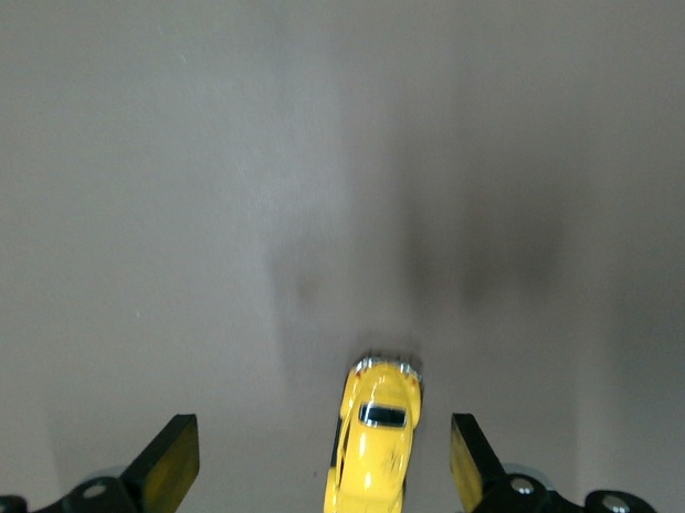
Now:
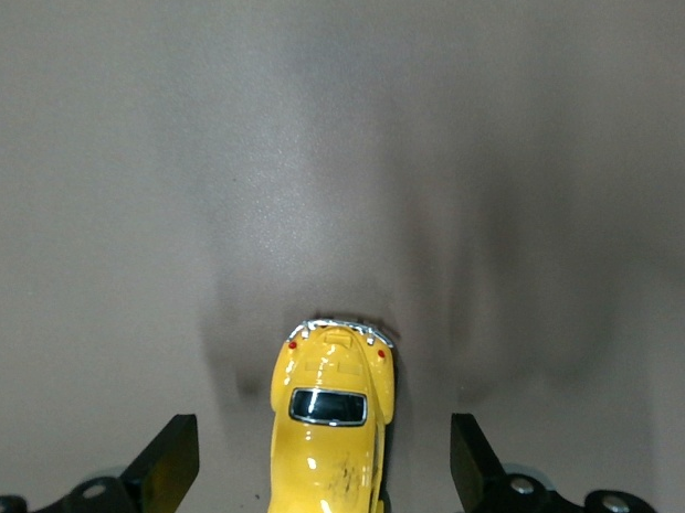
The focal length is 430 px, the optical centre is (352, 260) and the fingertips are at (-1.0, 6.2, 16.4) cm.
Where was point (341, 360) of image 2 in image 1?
[389, 386]
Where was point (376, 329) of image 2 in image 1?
[408, 363]
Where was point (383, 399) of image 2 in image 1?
[414, 412]
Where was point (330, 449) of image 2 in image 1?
[381, 443]
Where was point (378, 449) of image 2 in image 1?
[409, 444]
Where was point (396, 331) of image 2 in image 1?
[421, 365]
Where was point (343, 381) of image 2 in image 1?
[390, 399]
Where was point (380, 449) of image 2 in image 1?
[410, 444]
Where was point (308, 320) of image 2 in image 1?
[366, 358]
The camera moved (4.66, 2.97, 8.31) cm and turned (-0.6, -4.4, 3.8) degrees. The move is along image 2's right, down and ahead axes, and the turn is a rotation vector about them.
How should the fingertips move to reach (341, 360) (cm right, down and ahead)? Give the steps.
In image 1: (389, 386)
Lens distortion: small
Without the rotation = (389, 386) rotated by (0.6, 4.4, -3.8) degrees = (431, 379)
Disparity in x = 431 - 341 = 90 px
Pixels from centre = 431 - 352 = 79 px
Depth = (focal length * move right - pixels from centre * move ahead) / disparity = (430 * 4.66 - 79 * 8.31) / 90 = (2003.8 - 656.49) / 90 = 1347.31 / 90 = 15.0 cm
Right of the camera = (x - centre x) * depth / focal length = (341 - 352) * 15.0 / 430 = -0.4 cm
Down from the camera = (y - centre y) * depth / focal length = (360 - 260) * 15.0 / 430 = 3.5 cm
Offset = (right, down, depth) - fingertips = (-0.4, 3.5, 15.0) - (-1.0, 6.2, 16.4) = (0.6, -2.7, -1.4) cm
Is that point where the fingertips would close? no
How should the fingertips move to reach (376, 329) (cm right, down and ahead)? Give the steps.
In image 1: (408, 363)
Lens distortion: small
Without the rotation = (408, 363) rotated by (0.6, 4.4, -3.8) degrees = (448, 355)
Disparity in x = 448 - 376 = 72 px
Pixels from centre = 448 - 352 = 96 px
Depth = (focal length * move right - pixels from centre * move ahead) / disparity = (430 * 4.66 - 96 * 8.31) / 72 = (2003.8 - 797.76) / 72 = 1206.04 / 72 = 16.8 cm
Right of the camera = (x - centre x) * depth / focal length = (376 - 352) * 16.8 / 430 = 0.9 cm
Down from the camera = (y - centre y) * depth / focal length = (329 - 260) * 16.8 / 430 = 2.7 cm
Offset = (right, down, depth) - fingertips = (0.9, 2.7, 16.8) - (-1.0, 6.2, 16.4) = (1.9, -3.5, 0.4) cm
Is that point where the fingertips would close? no
